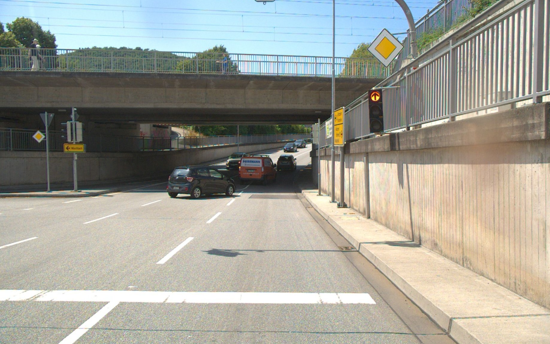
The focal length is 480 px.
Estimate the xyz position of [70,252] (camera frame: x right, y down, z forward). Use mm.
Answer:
(-3657, 1367, 8711)

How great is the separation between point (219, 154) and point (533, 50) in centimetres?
6298

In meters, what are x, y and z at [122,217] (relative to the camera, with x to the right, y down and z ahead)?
(-4.58, 1.29, 14.60)

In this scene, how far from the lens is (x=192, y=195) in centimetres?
2220

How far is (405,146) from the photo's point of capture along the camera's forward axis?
31.1 ft

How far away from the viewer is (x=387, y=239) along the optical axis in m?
9.71

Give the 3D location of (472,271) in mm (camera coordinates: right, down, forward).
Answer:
(2711, 1300, 6593)

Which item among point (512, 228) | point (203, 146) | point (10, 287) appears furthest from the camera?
point (203, 146)

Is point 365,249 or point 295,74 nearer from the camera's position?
point 365,249

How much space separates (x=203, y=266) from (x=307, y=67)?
23535 millimetres

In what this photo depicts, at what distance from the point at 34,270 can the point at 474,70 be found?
6903 millimetres

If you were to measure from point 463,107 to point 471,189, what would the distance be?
1.27 m

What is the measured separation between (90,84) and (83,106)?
5.44 ft

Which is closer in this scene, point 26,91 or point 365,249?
point 365,249

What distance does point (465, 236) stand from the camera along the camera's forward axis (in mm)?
6952

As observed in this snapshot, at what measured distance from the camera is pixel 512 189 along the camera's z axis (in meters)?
5.54

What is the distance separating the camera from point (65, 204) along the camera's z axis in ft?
62.9

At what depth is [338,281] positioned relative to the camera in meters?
6.76

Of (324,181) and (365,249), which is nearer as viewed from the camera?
(365,249)

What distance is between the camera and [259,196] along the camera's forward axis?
24.0 m

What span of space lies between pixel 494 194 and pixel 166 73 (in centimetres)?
2449

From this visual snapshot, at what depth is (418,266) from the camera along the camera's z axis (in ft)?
22.8

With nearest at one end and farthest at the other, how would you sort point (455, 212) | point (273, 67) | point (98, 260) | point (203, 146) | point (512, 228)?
point (512, 228) < point (455, 212) < point (98, 260) < point (273, 67) < point (203, 146)
